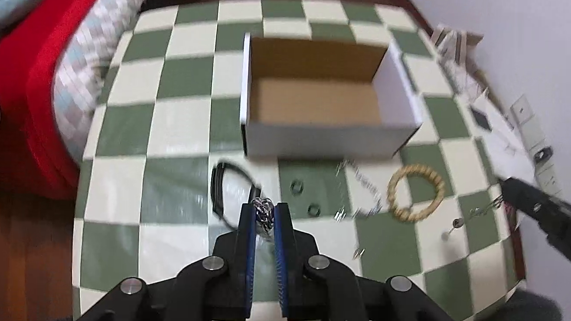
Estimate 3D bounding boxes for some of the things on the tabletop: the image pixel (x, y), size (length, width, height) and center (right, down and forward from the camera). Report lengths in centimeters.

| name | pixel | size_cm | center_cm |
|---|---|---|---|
| white cardboard box | [306, 98] | [18.3, 13.0, 6.8] | [4.6, -7.0, 28.9] |

